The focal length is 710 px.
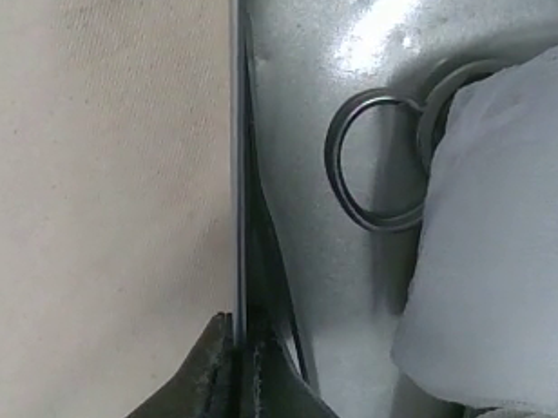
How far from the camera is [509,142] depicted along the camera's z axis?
0.415 ft

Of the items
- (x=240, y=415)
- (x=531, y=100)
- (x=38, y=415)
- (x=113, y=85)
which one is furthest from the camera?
(x=38, y=415)

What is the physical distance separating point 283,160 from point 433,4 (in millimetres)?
43

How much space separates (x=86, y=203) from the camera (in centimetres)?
15.7

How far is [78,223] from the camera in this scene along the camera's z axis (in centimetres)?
15.9

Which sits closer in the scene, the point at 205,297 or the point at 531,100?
the point at 531,100

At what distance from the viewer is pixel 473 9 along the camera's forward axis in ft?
0.452

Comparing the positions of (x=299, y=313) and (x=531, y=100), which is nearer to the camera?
(x=531, y=100)

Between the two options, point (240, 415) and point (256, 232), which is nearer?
point (240, 415)

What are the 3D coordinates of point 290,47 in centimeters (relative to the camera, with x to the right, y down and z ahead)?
(0.2, -3.2, 14.2)

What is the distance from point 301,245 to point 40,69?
0.219 feet

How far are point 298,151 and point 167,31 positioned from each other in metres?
0.036

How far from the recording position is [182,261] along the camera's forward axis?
0.522 ft

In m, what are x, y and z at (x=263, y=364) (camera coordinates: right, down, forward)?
(-0.002, 0.025, 0.112)

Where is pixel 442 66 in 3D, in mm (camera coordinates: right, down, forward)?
(33, -29, 142)

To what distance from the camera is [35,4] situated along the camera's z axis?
0.476ft

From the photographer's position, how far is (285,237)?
0.505 feet

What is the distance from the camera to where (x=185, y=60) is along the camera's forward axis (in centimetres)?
14.6

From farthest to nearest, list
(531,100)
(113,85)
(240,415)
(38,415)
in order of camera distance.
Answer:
(38,415) → (113,85) → (531,100) → (240,415)

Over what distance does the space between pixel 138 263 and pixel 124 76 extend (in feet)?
0.137

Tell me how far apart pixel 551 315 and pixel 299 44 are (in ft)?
0.234

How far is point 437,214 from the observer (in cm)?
13.1

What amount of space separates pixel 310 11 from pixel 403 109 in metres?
0.027
